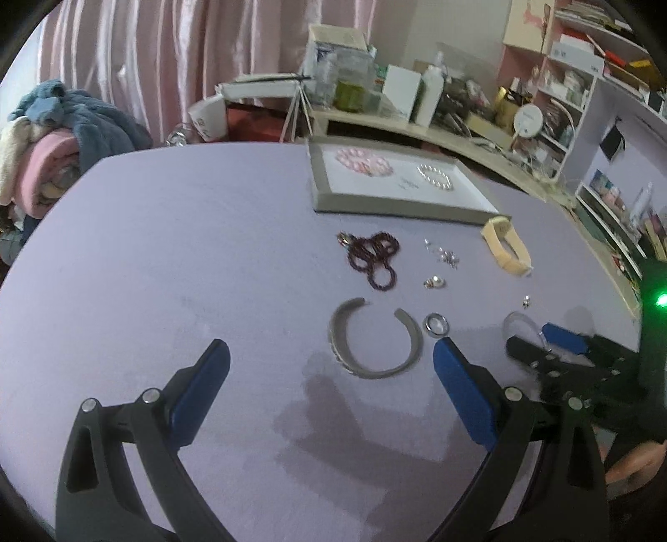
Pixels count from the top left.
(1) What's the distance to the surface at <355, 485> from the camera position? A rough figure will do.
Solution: The depth is 113 mm.
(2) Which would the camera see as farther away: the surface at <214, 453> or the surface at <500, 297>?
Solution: The surface at <500, 297> lies farther out.
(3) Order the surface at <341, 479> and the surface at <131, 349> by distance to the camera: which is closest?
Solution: The surface at <341, 479> is nearer.
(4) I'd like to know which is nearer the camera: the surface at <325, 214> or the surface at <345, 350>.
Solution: Should be the surface at <345, 350>.
